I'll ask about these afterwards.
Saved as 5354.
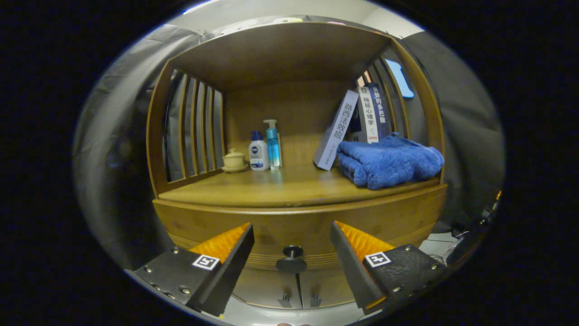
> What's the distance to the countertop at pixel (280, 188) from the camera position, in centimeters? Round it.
25 cm
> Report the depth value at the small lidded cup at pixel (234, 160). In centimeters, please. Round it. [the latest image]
43 cm
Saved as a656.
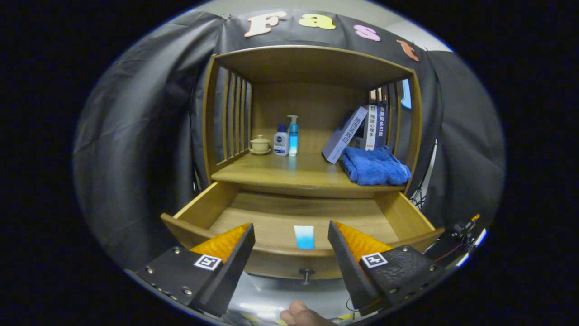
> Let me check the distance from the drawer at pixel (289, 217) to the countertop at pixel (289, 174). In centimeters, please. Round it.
14 cm
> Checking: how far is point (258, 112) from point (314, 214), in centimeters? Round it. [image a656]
53 cm
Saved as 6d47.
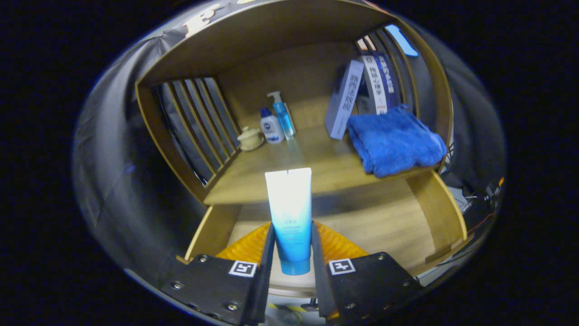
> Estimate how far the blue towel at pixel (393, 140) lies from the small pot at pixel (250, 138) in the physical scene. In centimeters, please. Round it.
40 cm
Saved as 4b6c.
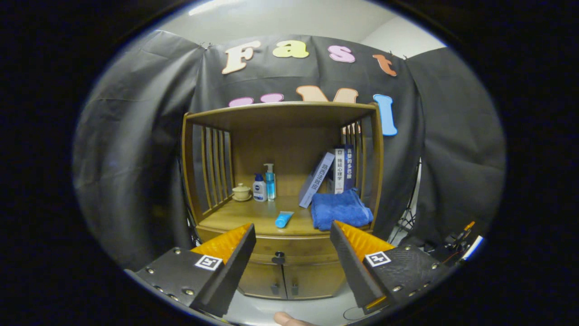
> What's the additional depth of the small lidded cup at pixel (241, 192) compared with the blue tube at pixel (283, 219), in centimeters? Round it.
20 cm
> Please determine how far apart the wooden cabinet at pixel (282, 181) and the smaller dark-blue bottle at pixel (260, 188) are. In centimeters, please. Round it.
13 cm
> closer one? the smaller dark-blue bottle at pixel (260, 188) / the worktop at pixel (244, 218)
the worktop
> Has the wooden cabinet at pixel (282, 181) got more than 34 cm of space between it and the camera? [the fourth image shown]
yes
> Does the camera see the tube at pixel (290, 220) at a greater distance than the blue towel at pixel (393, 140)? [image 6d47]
no
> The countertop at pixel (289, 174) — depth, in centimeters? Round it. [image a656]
40 cm
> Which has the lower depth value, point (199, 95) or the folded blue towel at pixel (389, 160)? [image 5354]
the folded blue towel at pixel (389, 160)
